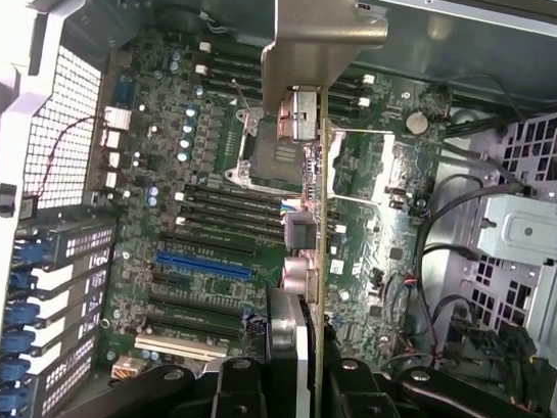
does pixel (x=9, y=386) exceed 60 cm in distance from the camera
No.
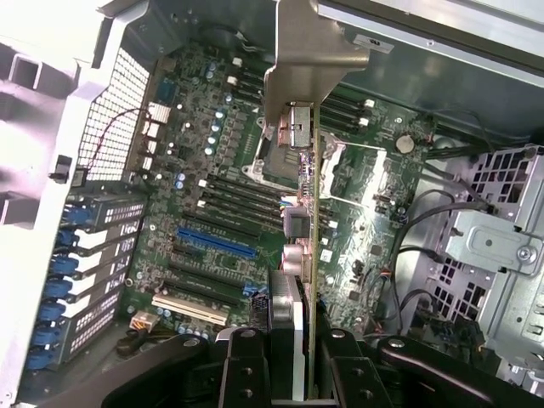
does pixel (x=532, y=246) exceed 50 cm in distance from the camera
No.
